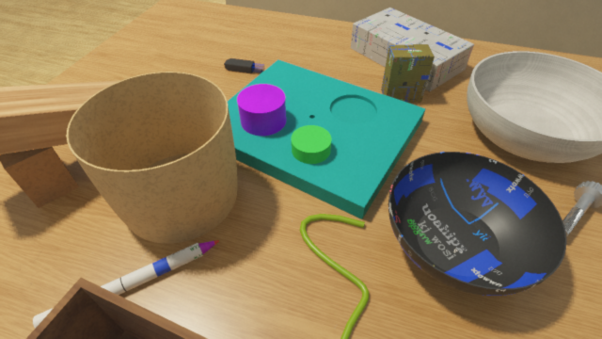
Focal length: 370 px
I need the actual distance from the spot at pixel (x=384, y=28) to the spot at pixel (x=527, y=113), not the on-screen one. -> approx. 21.2 cm
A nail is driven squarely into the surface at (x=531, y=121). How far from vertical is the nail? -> approx. 0 deg
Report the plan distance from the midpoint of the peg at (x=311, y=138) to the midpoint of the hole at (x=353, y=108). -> approx. 8.3 cm
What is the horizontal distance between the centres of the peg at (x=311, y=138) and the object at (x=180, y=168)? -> approx. 13.5 cm
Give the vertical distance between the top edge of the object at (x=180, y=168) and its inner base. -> approx. 9.7 cm
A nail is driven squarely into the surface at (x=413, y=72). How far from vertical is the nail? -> approx. 90 deg
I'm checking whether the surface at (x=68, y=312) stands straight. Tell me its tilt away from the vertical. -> approx. 0 deg
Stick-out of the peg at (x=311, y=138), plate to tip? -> approx. 1.6 cm
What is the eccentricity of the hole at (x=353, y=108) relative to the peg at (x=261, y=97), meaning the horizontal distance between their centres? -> approx. 10.3 cm
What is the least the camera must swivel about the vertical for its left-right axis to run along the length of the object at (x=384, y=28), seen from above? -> approx. 50 deg
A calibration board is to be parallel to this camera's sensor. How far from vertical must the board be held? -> approx. 47 deg
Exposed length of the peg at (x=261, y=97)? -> approx. 3.1 cm
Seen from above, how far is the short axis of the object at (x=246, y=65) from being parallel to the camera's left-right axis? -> approx. 76 deg
